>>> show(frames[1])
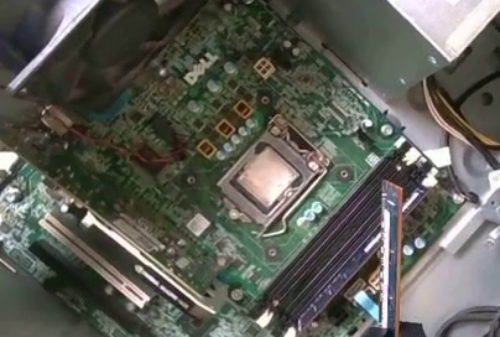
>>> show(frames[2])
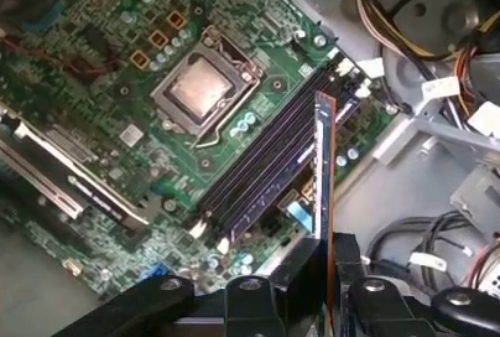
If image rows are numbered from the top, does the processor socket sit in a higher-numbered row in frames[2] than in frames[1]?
no
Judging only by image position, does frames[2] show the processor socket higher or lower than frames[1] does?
higher
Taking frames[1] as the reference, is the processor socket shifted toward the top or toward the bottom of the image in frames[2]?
toward the top
